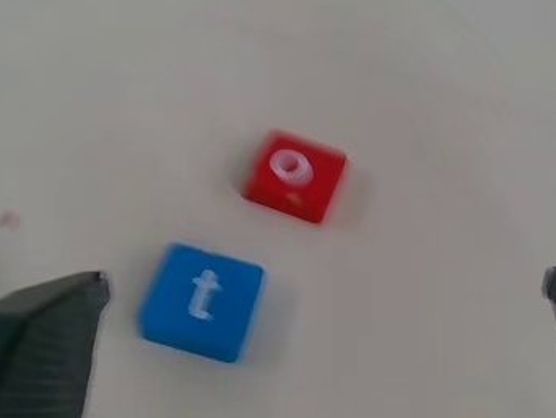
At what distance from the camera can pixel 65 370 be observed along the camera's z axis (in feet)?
0.28

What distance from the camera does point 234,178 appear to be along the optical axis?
0.848ft

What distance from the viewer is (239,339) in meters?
0.20

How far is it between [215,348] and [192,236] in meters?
0.05

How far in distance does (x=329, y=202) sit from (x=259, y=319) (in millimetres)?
56

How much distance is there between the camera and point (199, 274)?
21.9 cm

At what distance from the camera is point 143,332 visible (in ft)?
0.67

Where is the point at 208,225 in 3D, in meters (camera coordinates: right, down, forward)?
(-0.026, 0.006, 0.241)

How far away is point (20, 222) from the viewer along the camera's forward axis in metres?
0.24

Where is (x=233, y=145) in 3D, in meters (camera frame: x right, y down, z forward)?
(-0.018, -0.026, 0.272)

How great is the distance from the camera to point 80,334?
94mm

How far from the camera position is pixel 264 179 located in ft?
0.81

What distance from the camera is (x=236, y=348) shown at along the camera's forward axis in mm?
201

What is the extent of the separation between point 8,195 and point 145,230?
0.06 meters

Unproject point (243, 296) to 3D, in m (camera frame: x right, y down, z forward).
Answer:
(-0.012, 0.030, 0.214)
